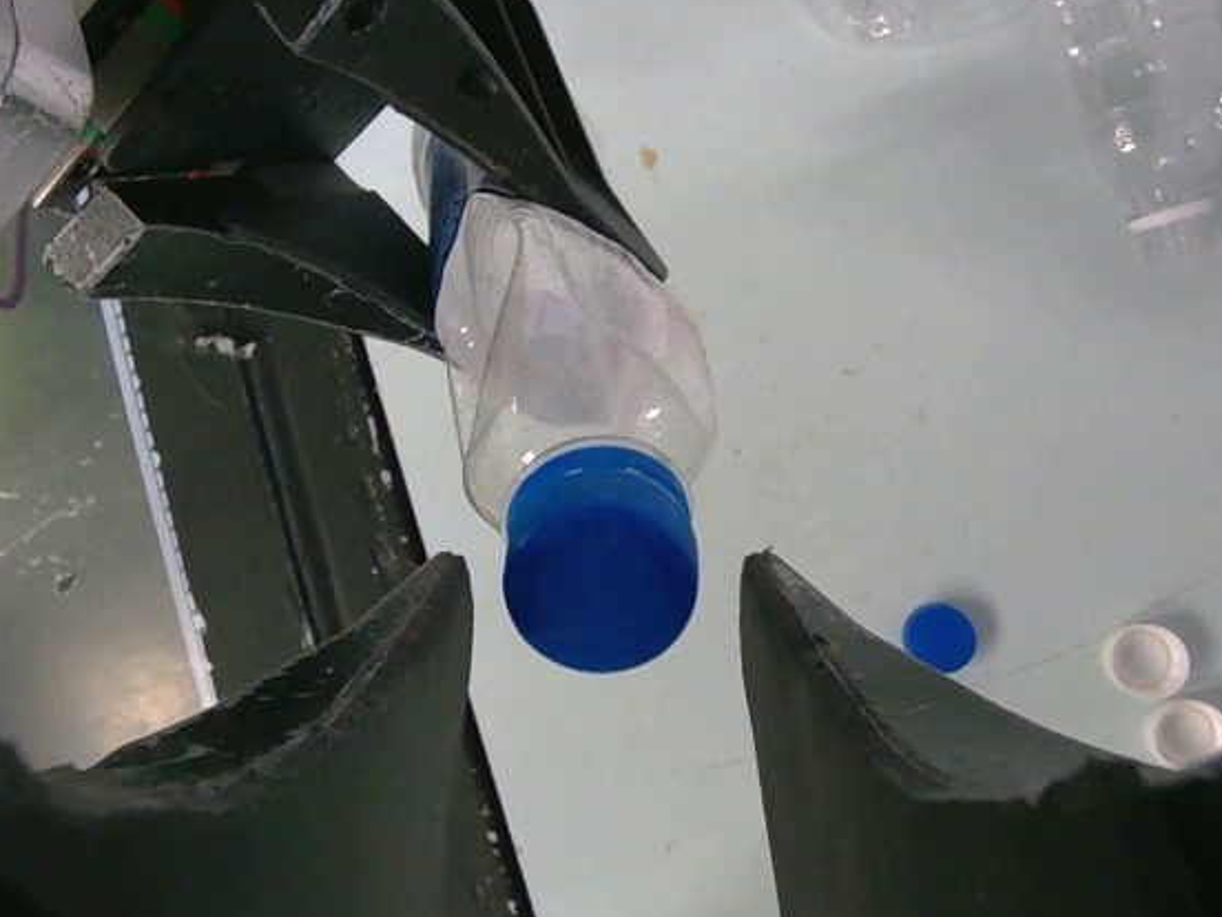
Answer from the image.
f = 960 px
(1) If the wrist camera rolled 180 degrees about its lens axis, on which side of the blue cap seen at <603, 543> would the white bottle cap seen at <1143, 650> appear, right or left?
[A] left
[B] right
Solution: A
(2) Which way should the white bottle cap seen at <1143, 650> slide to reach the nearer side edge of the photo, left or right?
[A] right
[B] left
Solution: A
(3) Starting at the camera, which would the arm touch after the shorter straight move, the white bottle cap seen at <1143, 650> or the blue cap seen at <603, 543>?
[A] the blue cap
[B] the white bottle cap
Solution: A
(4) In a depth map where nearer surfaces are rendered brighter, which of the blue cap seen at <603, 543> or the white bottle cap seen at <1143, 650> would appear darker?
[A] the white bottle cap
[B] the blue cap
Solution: A
